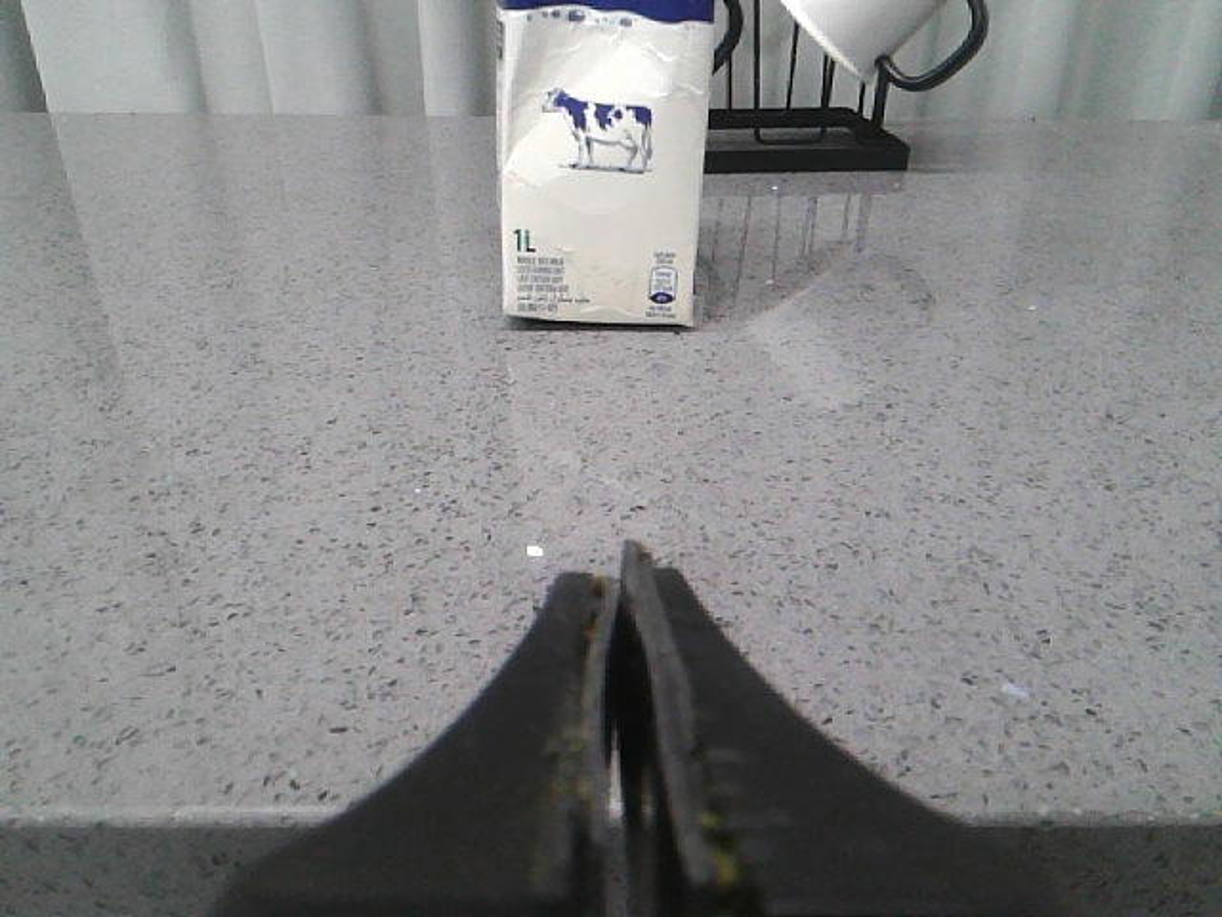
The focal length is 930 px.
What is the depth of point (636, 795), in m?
0.096
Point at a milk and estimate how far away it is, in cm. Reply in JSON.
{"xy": [604, 77], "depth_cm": 31.9}
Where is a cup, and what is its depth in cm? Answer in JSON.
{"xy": [860, 33], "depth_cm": 52.5}
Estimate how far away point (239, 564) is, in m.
0.235
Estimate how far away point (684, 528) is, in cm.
24.9
